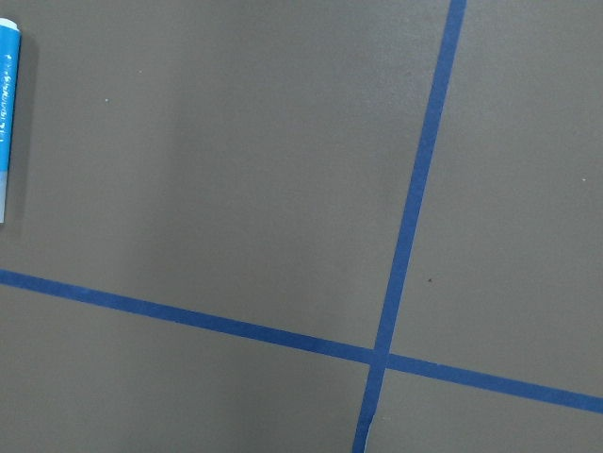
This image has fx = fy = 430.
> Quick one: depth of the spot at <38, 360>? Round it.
Depth: 30 centimeters.
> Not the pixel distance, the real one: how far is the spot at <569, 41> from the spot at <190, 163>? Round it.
About 25 centimeters.
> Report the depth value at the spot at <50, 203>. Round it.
29 centimeters.
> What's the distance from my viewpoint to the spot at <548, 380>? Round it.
Depth: 28 centimeters.
